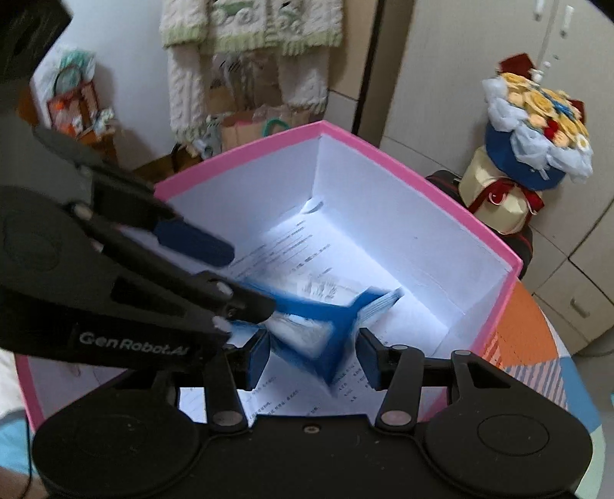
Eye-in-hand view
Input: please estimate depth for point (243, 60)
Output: 1026 mm.
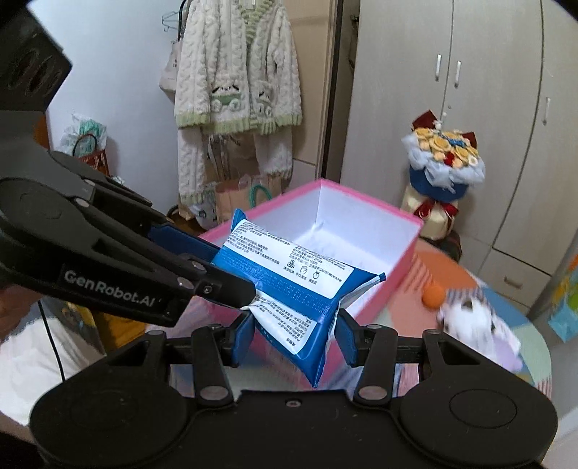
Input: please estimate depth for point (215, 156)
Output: 1475 mm.
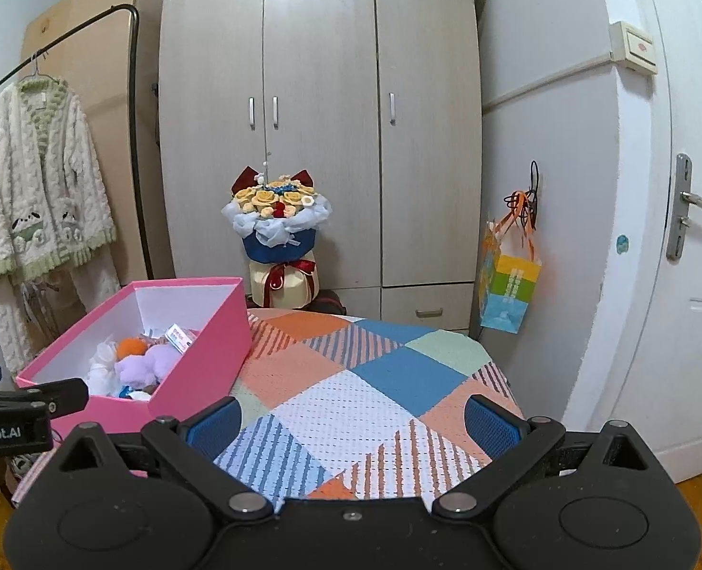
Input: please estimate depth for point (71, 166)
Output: 868 mm.
